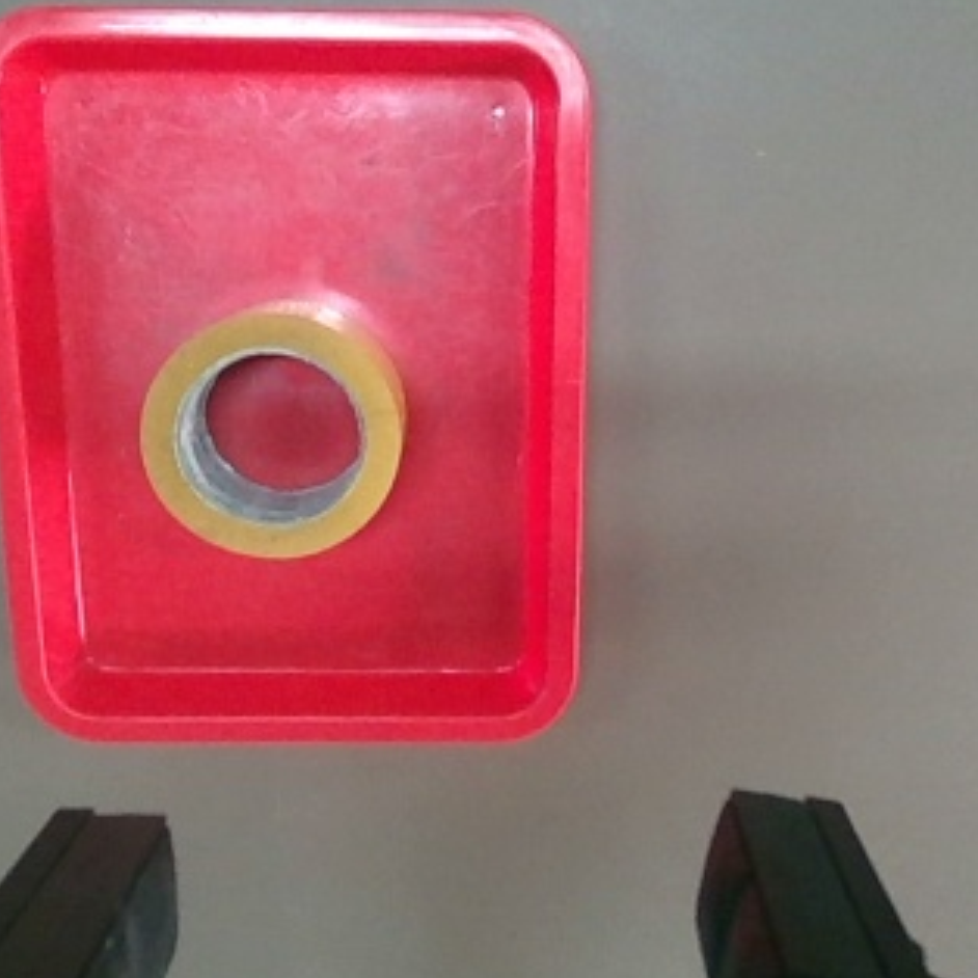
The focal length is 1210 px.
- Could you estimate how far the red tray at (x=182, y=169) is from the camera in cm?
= 54.0
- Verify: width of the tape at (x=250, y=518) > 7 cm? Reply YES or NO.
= YES
